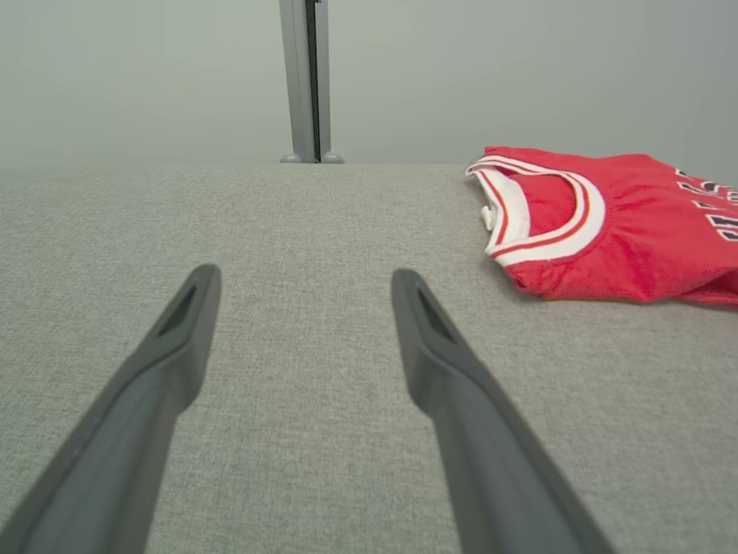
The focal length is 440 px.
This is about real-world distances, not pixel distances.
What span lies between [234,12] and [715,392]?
0.663 metres

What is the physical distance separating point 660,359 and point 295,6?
1.956 feet

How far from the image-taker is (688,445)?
21.0cm

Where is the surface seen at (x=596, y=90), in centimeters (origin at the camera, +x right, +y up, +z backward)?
(32.3, 26.7, -64.5)

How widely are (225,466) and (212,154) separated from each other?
649mm

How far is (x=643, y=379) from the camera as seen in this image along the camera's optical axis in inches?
9.23

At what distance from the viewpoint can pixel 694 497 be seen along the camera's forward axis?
0.193 m

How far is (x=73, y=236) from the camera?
1.013 ft

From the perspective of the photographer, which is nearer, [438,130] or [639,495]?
[639,495]

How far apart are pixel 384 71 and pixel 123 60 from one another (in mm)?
412

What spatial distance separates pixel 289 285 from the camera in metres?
0.271

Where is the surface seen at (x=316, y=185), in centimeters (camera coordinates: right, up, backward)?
(-4.7, 8.4, -38.7)

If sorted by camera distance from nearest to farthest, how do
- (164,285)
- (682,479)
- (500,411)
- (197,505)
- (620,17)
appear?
(500,411), (197,505), (682,479), (164,285), (620,17)

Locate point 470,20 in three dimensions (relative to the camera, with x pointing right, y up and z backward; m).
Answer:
(0.137, 0.349, -0.592)

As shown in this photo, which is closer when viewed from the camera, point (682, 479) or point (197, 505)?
point (197, 505)

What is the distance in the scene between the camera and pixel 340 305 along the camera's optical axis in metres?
0.259

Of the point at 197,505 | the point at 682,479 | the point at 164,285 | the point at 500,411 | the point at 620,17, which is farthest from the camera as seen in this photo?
the point at 620,17

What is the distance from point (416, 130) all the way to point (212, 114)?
33.4 centimetres

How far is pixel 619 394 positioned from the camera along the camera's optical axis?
8.94 inches

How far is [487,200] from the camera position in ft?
1.214

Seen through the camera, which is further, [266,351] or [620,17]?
[620,17]

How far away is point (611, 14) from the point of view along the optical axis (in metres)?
0.583

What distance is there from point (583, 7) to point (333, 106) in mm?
357
